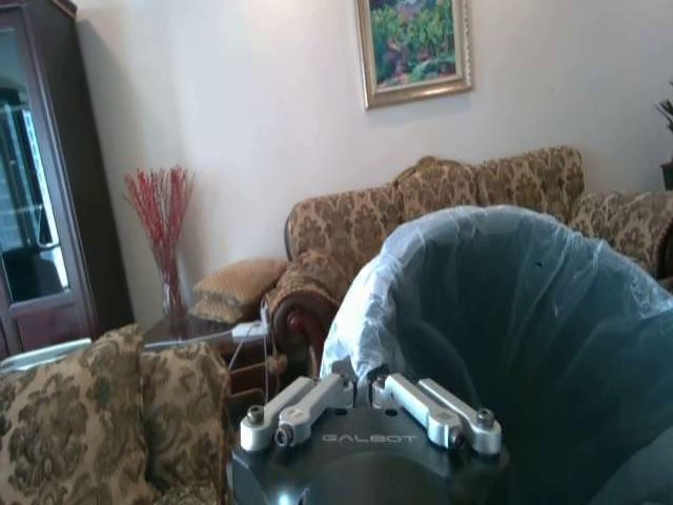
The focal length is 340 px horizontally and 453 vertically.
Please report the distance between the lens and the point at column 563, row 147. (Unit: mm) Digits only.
2384
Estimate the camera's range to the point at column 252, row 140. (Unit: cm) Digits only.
241.5
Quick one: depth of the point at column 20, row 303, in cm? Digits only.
195.8
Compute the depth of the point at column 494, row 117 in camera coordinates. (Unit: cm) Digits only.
260.5
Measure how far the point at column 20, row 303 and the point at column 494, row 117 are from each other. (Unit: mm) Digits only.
3251
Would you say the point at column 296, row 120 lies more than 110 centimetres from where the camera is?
Yes
